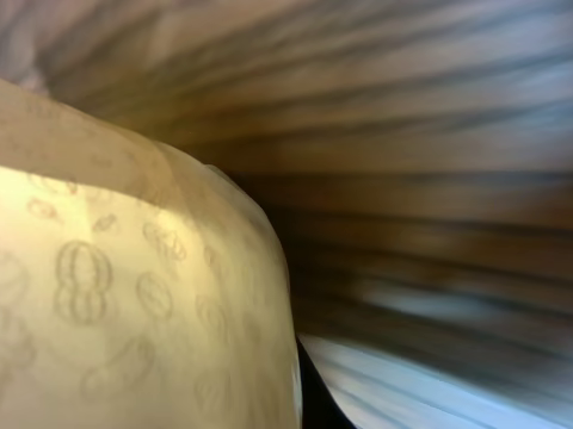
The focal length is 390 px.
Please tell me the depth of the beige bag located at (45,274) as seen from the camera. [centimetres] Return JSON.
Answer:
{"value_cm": 5.1}
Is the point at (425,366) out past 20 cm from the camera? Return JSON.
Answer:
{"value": false}
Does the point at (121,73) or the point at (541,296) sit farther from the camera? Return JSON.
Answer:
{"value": "point at (121,73)"}
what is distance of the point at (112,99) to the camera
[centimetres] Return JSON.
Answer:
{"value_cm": 11.1}
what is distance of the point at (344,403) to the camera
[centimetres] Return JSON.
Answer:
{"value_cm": 10.7}
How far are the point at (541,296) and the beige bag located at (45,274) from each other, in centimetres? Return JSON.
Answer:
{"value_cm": 7.6}
